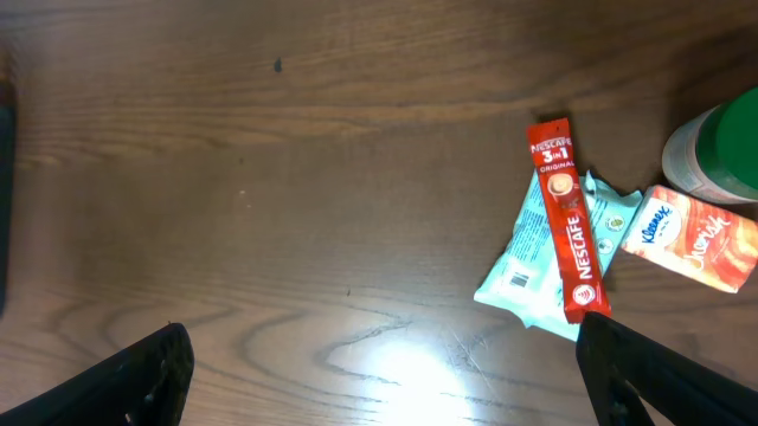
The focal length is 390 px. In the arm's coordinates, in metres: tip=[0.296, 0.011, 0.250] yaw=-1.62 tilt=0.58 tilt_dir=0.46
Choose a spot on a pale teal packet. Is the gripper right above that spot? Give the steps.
Pale teal packet: at (534, 278)
Going straight down, the gripper lands at: (467, 271)
Offset right in the picture ≈ 0.054 m
Offset up in the picture ≈ -0.002 m
Picture right, in the arm's axes = (cos(yaw), sin(yaw)) = (cos(-1.62), sin(-1.62)) = (-0.049, -0.999)
Picture up, in the arm's axes = (-sin(yaw), cos(yaw)) = (0.999, -0.049)
Move = offset right × picture right + offset up × picture up = 0.054 × (-0.049, -0.999) + (-0.002) × (0.999, -0.049) = (-0.005, -0.054) m
Target = tip + move = (0.296, 0.011) + (-0.005, -0.054) = (0.291, -0.043) m
Length of the move = √((-0.005)² + (-0.054)²) = 0.054 m
Lined up (within 0.02 m)? 0.054 ≥ 0.02, so no
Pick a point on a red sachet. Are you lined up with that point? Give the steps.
Red sachet: at (566, 219)
Going straight down, the gripper lands at: (467, 271)
Offset right in the picture ≈ 0.077 m
Offset up in the picture ≈ 0.044 m
Picture right, in the arm's axes = (cos(yaw), sin(yaw)) = (cos(-1.62), sin(-1.62)) = (-0.049, -0.999)
Picture up, in the arm's axes = (-sin(yaw), cos(yaw)) = (0.999, -0.049)
Move = offset right × picture right + offset up × picture up = 0.077 × (-0.049, -0.999) + 0.044 × (0.999, -0.049) = (0.040, -0.079) m
Target = tip + move = (0.296, 0.011) + (0.040, -0.079) = (0.336, -0.068) m
Length of the move = √(0.040² + (-0.079)²) = 0.089 m
Lined up (within 0.02 m)? 0.089 ≥ 0.02, so no
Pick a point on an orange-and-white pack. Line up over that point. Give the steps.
Orange-and-white pack: at (699, 237)
Going straight down, the gripper lands at: (467, 271)
Offset right in the picture ≈ 0.163 m
Offset up in the picture ≈ 0.030 m
Picture right, in the arm's axes = (cos(yaw), sin(yaw)) = (cos(-1.62), sin(-1.62)) = (-0.049, -0.999)
Picture up, in the arm's axes = (-sin(yaw), cos(yaw)) = (0.999, -0.049)
Move = offset right × picture right + offset up × picture up = 0.163 × (-0.049, -0.999) + 0.030 × (0.999, -0.049) = (0.022, -0.164) m
Target = tip + move = (0.296, 0.011) + (0.022, -0.164) = (0.318, -0.153) m
Length of the move = √(0.022² + (-0.164)²) = 0.165 m
Lined up before moving (within 0.02 m)? 0.165 ≥ 0.02, so no
